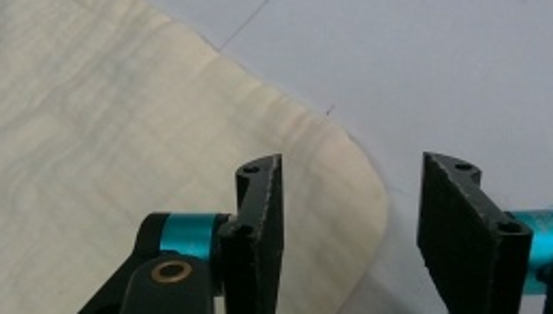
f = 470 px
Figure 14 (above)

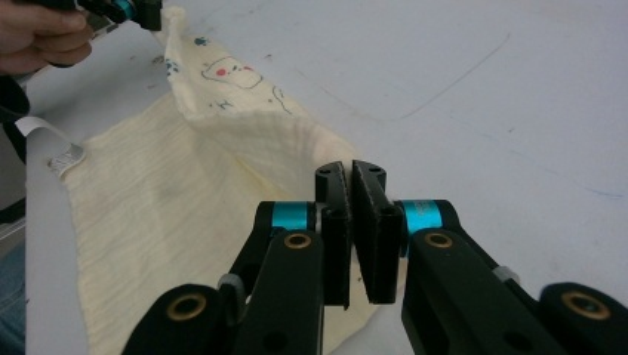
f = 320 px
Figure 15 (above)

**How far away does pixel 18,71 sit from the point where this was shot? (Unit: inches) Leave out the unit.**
12.1

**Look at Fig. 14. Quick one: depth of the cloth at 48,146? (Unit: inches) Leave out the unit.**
7.0

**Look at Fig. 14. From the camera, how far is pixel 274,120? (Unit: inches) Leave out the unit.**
6.1

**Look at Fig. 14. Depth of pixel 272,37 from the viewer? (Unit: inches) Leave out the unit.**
6.9

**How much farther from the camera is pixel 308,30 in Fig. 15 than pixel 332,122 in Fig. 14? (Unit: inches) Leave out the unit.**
7.1

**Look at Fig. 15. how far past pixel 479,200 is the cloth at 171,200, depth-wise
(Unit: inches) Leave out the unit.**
2.5

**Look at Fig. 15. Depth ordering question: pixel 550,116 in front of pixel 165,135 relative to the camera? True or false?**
True

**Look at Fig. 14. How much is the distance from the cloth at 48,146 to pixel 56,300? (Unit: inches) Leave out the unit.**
2.4

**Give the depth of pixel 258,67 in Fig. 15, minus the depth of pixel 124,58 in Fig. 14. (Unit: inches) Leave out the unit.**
4.7

